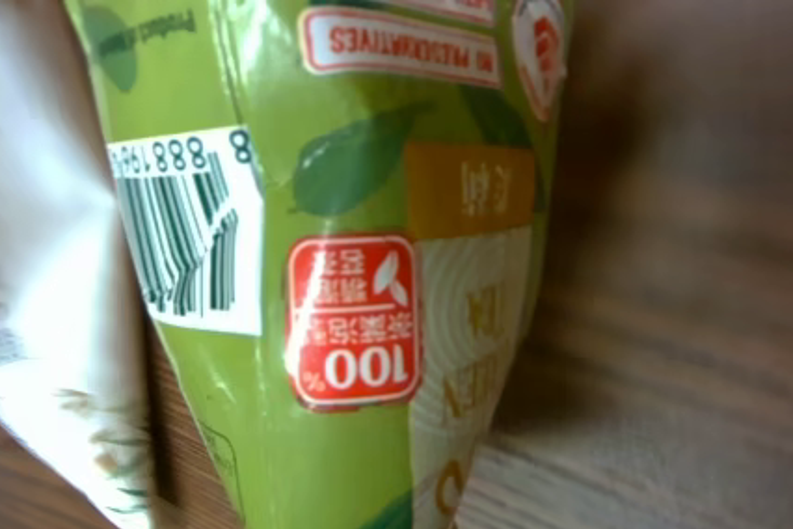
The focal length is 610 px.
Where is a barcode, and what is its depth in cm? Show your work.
Location: (192, 211)
Opposite edges: (179, 136), (211, 329)
Apparent size = sqrt((211 - 179)^2 + (329 - 136)^2) = 196 px
Real size: about 2.0 cm
Distance = focal length * real size / apparent size = 610 * 2.0 / 196 = 6.2 cm
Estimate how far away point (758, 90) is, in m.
0.102
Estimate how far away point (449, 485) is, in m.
0.069
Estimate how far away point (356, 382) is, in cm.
6.1
